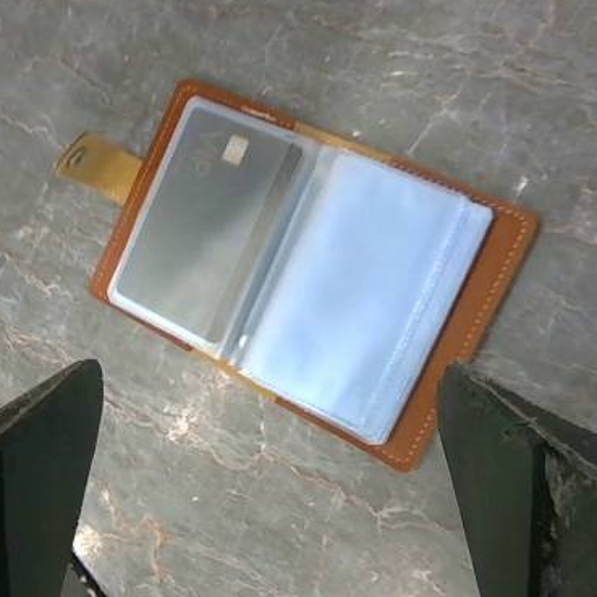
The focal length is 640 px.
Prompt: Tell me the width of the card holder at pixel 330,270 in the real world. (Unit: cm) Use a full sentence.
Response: From the image, the width of the card holder at pixel 330,270 is estimated at 10 cm.

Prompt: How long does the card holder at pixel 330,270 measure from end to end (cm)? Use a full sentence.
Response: Measured end to end, the card holder at pixel 330,270 is approximately 16 cm.

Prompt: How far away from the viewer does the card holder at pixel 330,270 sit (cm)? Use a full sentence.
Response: As far as I can tell, the card holder at pixel 330,270 is 24 cm from the camera.

